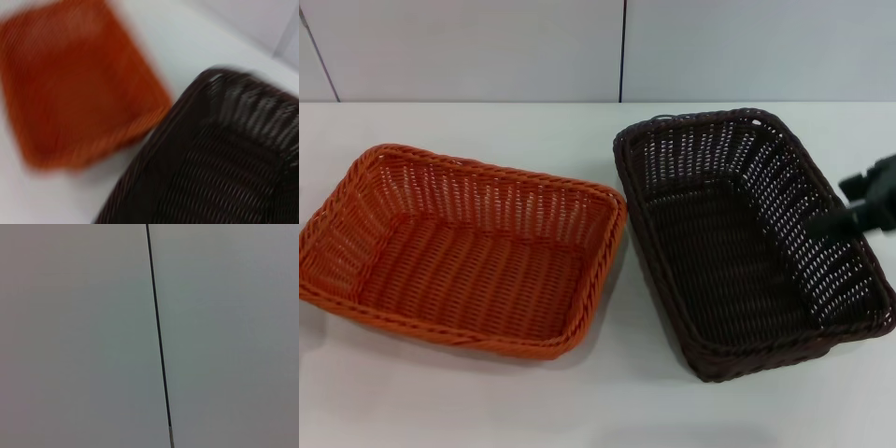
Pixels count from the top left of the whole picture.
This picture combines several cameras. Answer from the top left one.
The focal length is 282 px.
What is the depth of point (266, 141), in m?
0.420
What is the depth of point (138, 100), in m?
0.436
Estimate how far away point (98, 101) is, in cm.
47.5
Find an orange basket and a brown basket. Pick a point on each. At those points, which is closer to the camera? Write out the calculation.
Orange basket: pixel (79, 84), depth ≈ 49.7 cm
Brown basket: pixel (220, 158), depth ≈ 40.9 cm
Comparison: 40.9 < 49.7
Closer to the camera: brown basket
